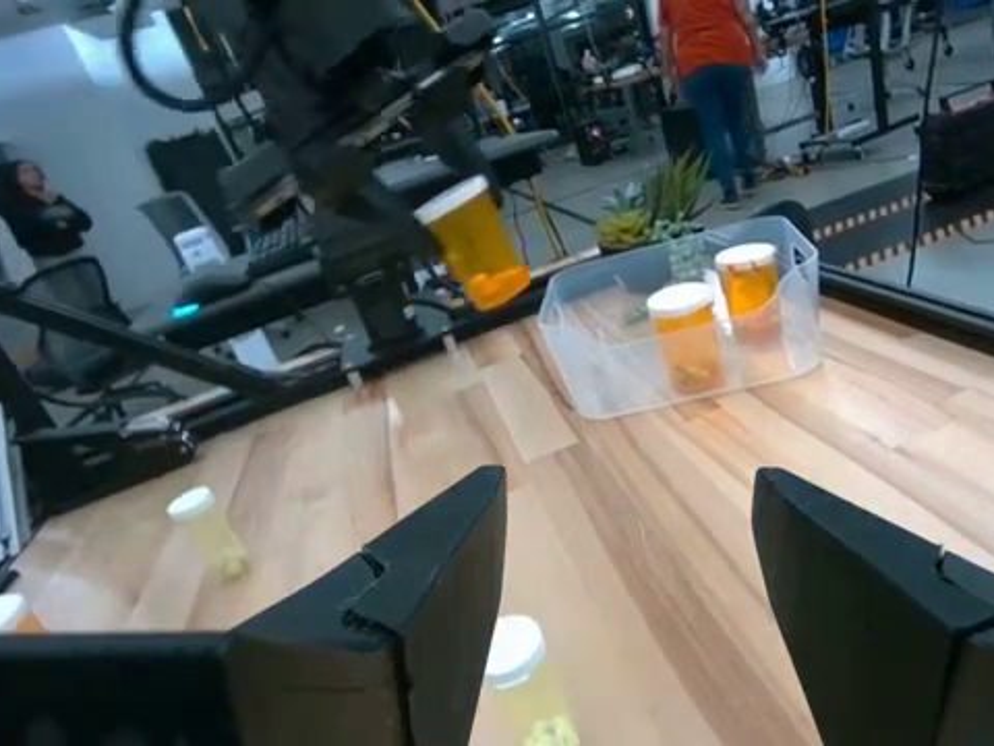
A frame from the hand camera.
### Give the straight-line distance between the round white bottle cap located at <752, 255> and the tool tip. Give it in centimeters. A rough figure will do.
43

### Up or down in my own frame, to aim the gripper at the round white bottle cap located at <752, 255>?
down

